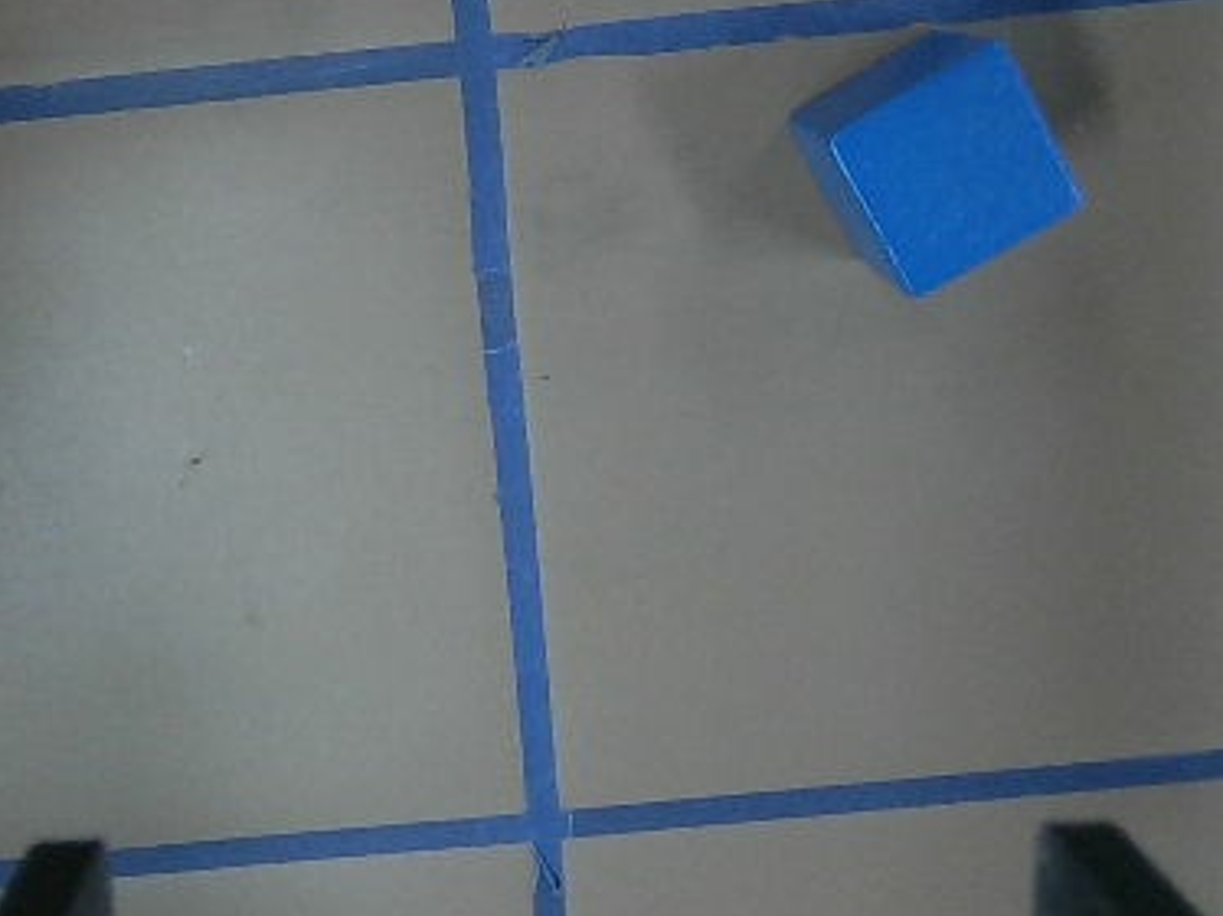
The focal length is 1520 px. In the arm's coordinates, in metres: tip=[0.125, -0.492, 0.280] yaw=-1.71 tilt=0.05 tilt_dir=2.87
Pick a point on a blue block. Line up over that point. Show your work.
Blue block: pixel (936, 155)
Where the gripper would land: (501, 358)
Offset right in the picture ≈ 0.107 m
Offset up in the picture ≈ 0.058 m
Picture right, in the arm's axes = (cos(yaw), sin(yaw)) = (cos(-1.71), sin(-1.71)) = (-0.139, -0.990)
Picture up, in the arm's axes = (-sin(yaw), cos(yaw)) = (0.990, -0.139)
Move = offset right * picture right + offset up * picture up = 0.107 * (-0.139, -0.990) + 0.058 * (0.990, -0.139) = (0.043, -0.114) m
New position = tip + move = (0.125, -0.492) + (0.043, -0.114) = (0.168, -0.606) m
Length of the move = sqrt(0.043^2 + (-0.114)^2) = 0.122 m
Already lined up (within 0.02 m)? 0.122 >= 0.02, so no
